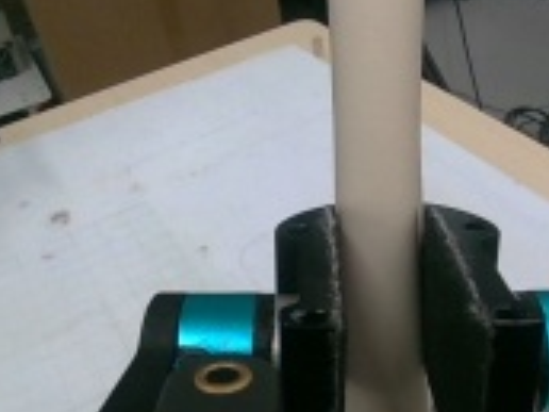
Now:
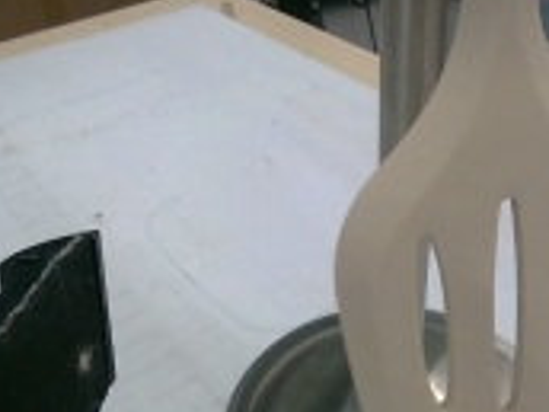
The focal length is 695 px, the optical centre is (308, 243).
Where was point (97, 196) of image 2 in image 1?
[203, 231]
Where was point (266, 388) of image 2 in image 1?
hidden
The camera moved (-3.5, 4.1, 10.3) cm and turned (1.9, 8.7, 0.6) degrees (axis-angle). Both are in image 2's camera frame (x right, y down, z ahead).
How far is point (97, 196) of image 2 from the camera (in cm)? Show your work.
Same point in image 1: (203, 231)
Lens distortion: small
Corrected for the turn = (203, 231) rotated by (-1.9, -8.7, -0.6) degrees = (92, 256)
Shift in y = 256 - 196 = 60 px
Pixels from centre = 256 - 243 = 13 px
Depth = (focal length · move down - pixels from centre · move ahead) / shift = (695 · 4.1 - 13 · 10.3) / 60 = (2849.5 - 133.9) / 60 = 2715.6 / 60 = 45.3 cm
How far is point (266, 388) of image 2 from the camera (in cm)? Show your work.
Same point in image 1: hidden, so can't triangulate
Estimated depth ≈ 31.0 cm
